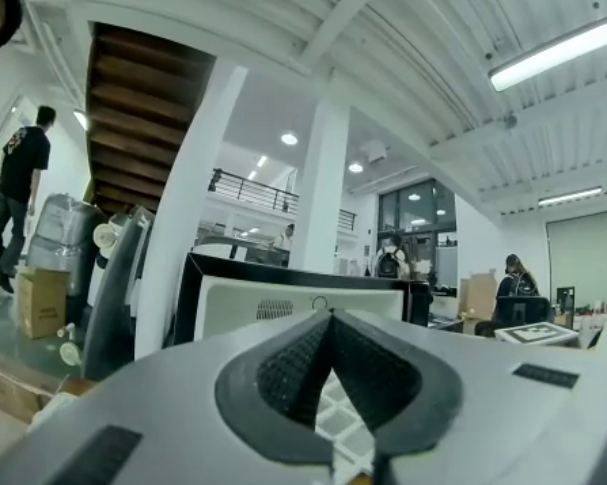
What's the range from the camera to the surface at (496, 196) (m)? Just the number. 2.68
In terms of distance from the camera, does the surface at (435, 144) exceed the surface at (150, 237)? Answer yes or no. yes
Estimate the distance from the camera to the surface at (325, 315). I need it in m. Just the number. 0.11
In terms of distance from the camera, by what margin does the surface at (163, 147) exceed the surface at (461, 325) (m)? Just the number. 0.47
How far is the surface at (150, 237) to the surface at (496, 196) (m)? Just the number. 4.65
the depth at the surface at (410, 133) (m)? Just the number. 1.90
